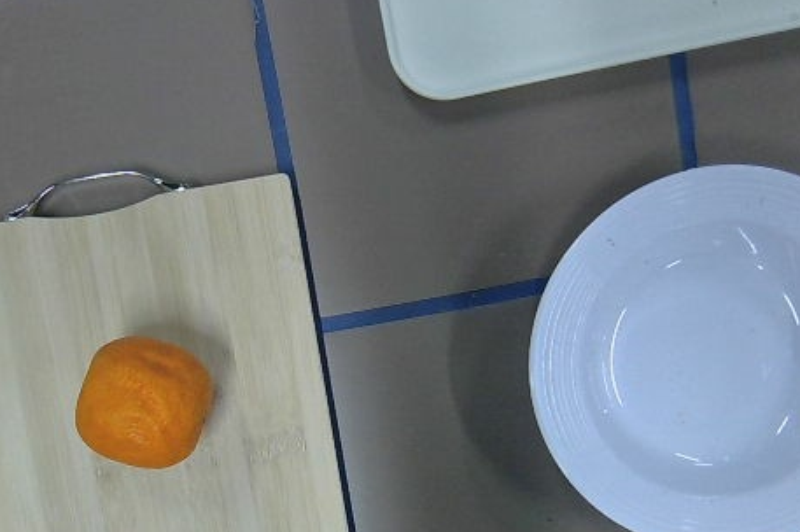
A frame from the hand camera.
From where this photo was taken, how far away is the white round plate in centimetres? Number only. 49.4
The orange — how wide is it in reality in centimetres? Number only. 6.9
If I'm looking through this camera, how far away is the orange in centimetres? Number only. 44.5
